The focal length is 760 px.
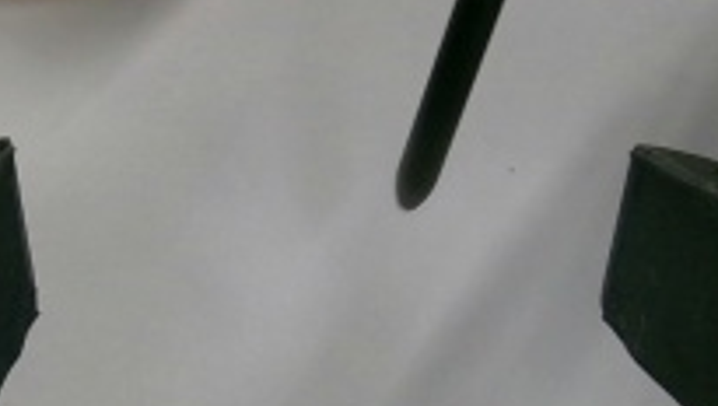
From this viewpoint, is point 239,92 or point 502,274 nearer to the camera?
point 502,274

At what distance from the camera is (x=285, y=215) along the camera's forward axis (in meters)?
0.196

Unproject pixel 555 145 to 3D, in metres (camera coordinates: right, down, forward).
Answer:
(0.052, -0.015, 0.215)

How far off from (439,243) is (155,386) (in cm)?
7.8

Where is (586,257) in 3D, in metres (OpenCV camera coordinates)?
(0.055, 0.014, 0.194)

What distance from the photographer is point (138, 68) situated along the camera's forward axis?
22.3 centimetres

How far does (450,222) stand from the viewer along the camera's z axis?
7.78 inches

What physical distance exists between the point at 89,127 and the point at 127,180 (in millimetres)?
23

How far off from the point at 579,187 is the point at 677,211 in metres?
0.113

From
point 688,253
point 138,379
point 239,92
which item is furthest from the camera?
point 239,92

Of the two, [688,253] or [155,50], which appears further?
[155,50]

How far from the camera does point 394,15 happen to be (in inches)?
9.54

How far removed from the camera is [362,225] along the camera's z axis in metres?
0.195

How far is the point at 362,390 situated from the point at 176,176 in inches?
3.02

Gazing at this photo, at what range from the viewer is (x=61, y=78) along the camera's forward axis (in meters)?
0.220

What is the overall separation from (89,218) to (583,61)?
149 millimetres

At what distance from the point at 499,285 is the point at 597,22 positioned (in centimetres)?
10.2

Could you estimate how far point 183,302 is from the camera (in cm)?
17.8

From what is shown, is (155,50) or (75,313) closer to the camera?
(75,313)

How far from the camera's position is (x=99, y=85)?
0.219 meters

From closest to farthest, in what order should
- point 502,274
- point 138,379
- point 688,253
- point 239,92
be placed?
1. point 688,253
2. point 138,379
3. point 502,274
4. point 239,92

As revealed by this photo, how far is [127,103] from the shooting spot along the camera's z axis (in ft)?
0.706

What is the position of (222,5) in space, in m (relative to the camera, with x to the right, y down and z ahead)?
(-0.044, -0.062, 0.241)
